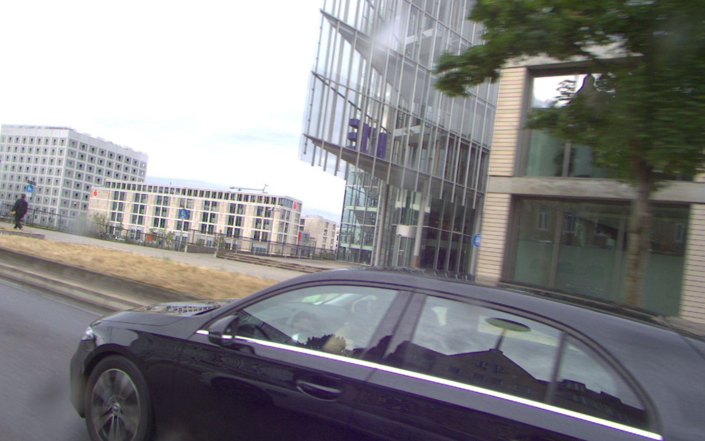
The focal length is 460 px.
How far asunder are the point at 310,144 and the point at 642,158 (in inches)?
854

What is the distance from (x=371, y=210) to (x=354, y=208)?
175 cm

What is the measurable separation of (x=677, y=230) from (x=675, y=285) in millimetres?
3559

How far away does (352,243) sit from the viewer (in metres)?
45.6

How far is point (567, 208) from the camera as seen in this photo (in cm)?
1540

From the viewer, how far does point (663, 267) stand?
12274 millimetres

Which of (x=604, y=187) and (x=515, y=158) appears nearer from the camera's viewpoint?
(x=604, y=187)

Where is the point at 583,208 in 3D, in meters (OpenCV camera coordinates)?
(7.11, -0.35, 14.72)

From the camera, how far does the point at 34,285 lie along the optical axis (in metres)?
8.00

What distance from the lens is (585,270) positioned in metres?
13.1

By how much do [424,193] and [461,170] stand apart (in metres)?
5.54

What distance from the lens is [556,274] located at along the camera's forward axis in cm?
1332

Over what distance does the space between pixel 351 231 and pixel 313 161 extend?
17325mm

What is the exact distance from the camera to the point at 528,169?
46.9ft

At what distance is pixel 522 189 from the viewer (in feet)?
44.9

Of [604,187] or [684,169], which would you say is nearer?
[684,169]

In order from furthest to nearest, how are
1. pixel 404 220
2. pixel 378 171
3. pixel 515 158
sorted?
1. pixel 404 220
2. pixel 378 171
3. pixel 515 158

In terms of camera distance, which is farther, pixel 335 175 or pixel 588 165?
pixel 335 175

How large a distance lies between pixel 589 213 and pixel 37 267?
48.0 feet

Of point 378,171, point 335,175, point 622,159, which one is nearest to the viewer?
point 622,159

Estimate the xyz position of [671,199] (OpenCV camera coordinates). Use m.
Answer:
(7.98, -0.48, 12.07)

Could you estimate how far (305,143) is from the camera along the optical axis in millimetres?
27676

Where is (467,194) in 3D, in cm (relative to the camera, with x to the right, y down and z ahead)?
(971, -213, 3977)
